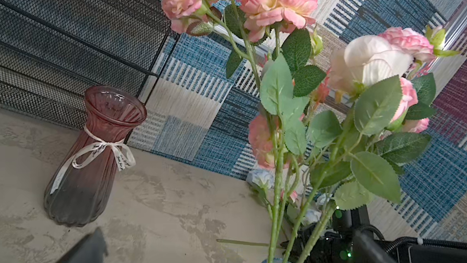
(1) Coming at the vase at <82, 180> from the side nearest the gripper: is that from the right or left in the image?
Solution: Right
(2) Sideways bump of the vase at <82, 180> with the gripper: leading edge is right or left, camera view?
Solution: Left
(3) To bring the white ribbon at <96, 148> within the gripper's grasp, should the gripper travel toward the camera image's right side?
Solution: No
